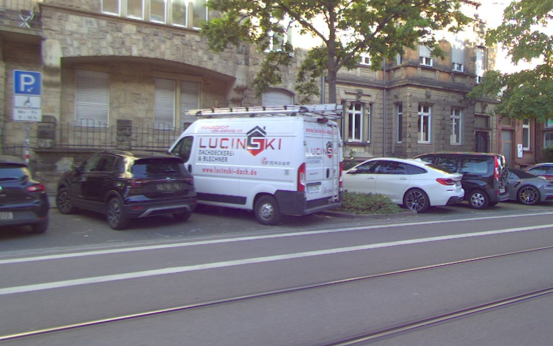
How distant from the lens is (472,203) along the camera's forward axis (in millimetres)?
12883

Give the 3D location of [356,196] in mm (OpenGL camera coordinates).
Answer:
(2239, -616, -11272)

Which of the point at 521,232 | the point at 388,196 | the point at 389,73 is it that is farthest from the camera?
the point at 389,73

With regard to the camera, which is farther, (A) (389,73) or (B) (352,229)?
(A) (389,73)

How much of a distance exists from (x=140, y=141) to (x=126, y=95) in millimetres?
1725

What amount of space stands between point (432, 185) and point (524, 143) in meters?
20.2

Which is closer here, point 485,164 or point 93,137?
point 485,164

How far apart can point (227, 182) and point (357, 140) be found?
1185 centimetres

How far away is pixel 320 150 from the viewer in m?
9.72

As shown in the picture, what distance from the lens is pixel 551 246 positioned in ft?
22.3

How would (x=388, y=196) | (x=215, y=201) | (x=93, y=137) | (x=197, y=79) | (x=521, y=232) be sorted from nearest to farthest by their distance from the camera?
(x=521, y=232)
(x=215, y=201)
(x=388, y=196)
(x=93, y=137)
(x=197, y=79)

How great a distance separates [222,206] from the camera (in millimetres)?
11450

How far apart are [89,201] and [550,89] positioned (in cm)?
1634

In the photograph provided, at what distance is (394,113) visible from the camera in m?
21.0

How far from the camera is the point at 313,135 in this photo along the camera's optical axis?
9.42 meters

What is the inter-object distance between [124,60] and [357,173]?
9697 mm

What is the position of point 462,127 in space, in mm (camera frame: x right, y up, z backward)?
(10340, 2424, -21798)

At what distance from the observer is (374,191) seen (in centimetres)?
1157

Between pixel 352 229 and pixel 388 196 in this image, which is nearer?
pixel 352 229

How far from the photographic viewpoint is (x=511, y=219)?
1008 cm

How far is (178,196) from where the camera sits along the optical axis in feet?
29.9

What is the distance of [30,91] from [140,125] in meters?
4.99

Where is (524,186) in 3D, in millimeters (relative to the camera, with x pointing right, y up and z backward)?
(9323, -488, -14632)
